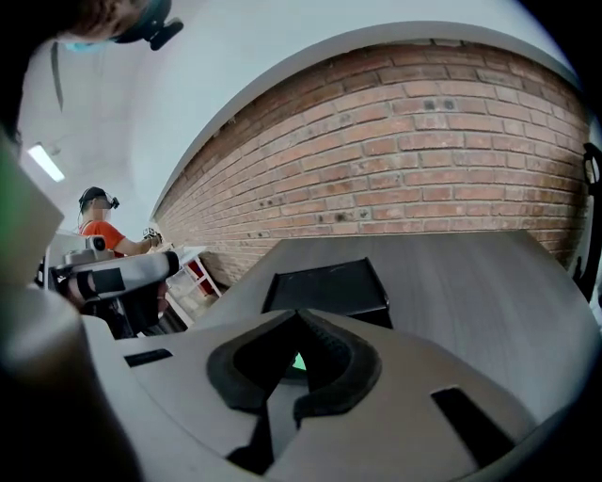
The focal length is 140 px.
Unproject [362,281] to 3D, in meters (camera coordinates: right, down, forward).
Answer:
(0.132, 0.091, 0.276)

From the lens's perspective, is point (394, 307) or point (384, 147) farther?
point (384, 147)

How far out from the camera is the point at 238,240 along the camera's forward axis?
101.0cm

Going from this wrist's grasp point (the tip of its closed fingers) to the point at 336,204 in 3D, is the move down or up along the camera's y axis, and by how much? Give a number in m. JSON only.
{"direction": "up", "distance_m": 0.190}

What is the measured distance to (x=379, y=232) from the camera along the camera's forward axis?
0.528 m

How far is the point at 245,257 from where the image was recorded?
1.085 meters

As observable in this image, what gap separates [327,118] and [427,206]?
472mm

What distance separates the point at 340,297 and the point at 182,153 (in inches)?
42.38

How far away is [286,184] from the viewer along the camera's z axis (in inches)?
24.26

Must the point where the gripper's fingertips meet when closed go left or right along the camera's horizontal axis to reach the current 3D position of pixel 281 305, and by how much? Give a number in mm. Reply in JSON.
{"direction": "left", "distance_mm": 31}

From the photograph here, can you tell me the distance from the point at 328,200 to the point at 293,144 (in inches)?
10.53

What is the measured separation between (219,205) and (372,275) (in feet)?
3.347

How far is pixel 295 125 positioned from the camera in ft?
1.531

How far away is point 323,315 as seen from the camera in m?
0.096

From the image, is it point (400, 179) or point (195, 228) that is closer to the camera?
point (400, 179)

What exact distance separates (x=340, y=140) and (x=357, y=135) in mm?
65

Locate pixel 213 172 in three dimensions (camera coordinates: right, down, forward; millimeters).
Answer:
(-563, -428, 794)

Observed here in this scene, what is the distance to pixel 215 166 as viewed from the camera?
75.6cm

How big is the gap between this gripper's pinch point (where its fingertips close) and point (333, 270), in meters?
0.243

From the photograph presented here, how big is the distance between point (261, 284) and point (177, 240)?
2.439 metres

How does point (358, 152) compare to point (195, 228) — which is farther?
point (195, 228)

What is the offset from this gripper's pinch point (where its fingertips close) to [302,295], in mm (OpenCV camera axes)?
(13, 70, 190)

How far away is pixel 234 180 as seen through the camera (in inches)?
29.22

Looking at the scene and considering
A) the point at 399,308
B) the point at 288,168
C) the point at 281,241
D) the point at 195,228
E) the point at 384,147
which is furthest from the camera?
the point at 195,228

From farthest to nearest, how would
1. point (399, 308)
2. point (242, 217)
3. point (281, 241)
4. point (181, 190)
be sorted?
point (181, 190) → point (242, 217) → point (281, 241) → point (399, 308)

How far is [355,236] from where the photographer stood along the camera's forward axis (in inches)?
22.83

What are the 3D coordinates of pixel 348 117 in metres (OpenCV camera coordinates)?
(0.165, -0.409, 0.380)
